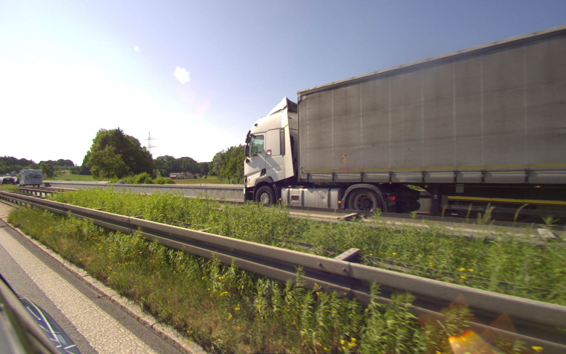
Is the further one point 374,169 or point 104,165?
point 104,165

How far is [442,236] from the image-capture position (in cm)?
293

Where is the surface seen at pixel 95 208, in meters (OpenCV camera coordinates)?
(-4.35, 0.75, 6.99)

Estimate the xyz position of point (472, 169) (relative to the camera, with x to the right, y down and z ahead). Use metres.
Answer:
(4.21, -0.14, 6.39)

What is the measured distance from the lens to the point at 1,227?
31.8 ft

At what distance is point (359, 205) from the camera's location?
819 cm

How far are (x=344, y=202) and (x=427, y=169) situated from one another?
2445mm

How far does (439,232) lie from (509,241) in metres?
0.55

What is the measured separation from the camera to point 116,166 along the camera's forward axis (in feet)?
200

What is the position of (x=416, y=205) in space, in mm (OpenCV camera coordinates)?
(3482, 731, 7434)

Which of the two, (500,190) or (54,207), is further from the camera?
(54,207)

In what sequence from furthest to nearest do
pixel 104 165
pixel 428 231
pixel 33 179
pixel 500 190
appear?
pixel 104 165
pixel 33 179
pixel 500 190
pixel 428 231

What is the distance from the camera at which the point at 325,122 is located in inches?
350

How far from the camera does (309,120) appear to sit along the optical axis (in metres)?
9.42

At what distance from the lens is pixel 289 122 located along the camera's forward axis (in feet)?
32.8

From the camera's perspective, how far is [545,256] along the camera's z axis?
6.98ft

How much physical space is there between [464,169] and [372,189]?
2.56 m

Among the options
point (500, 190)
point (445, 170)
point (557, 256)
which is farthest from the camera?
point (500, 190)

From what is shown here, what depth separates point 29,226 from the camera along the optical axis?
7.94 meters

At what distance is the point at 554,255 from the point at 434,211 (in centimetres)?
549

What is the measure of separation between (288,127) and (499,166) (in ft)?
19.4

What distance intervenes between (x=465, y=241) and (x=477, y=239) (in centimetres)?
10

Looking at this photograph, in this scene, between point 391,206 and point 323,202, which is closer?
point 391,206
